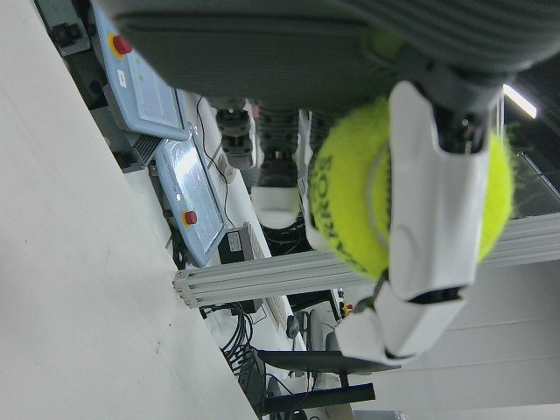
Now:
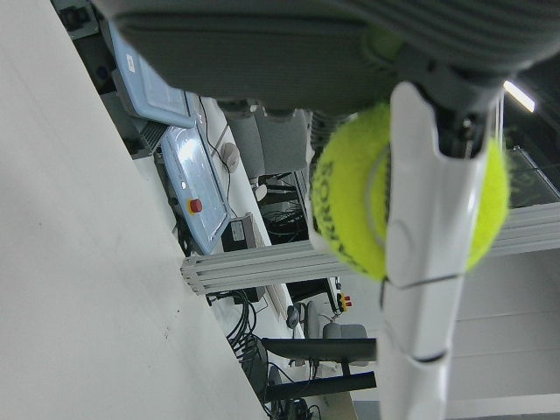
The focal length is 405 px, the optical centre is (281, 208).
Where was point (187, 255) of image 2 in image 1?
[181, 267]
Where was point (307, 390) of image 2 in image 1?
[306, 402]
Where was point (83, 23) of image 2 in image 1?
[75, 39]
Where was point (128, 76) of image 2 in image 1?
[119, 91]
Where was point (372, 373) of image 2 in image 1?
[371, 384]
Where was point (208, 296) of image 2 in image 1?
[202, 308]
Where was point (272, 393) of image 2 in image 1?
[270, 405]
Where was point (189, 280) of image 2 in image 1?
[181, 293]
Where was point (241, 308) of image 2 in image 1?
[236, 319]
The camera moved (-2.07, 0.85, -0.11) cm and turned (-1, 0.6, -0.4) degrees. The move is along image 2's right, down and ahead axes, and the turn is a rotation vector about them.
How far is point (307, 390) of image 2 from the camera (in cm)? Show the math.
Same point in image 1: (306, 402)
Lens distortion: small
Corrected for the turn = (306, 402) rotated by (1, -0.6, 0.4) degrees = (300, 393)
Parallax in x = 300 - 307 = -7 px, too small to triangulate
Depth by eye ≈ 111.8 cm
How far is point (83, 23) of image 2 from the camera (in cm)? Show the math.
Same point in image 1: (75, 39)
Lens distortion: small
Corrected for the turn = (75, 39) rotated by (1, -0.6, 0.4) degrees = (69, 28)
Parallax in x = 69 - 83 = -14 px
Pixels from centre = 69 - 281 = -212 px
Depth = (focal length * move right - pixels from centre * move ahead) / parallax = (405 * (-2.07) - (-212) * (-0.11)) / (-14) = (-838.35 - 23.32) / (-14) = -861.67 / (-14) = 61.5 cm
